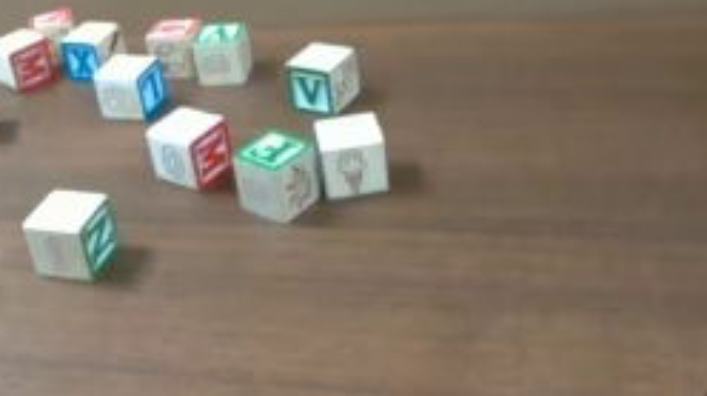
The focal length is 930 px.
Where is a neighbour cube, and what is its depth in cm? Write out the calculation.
Pixel: (186, 138)
Opposite edges: (188, 109), (188, 186)
Apparent size = 186 − 109 = 77 px
Physical size ≈ 4.0 cm
Distance = focal length × physical size / apparent size = 930 × 4.0 / 77 = 48.3 cm
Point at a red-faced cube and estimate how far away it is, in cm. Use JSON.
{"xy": [15, 49], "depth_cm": 61.5}
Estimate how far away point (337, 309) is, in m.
0.38
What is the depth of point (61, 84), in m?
0.63
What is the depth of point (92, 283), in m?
0.42
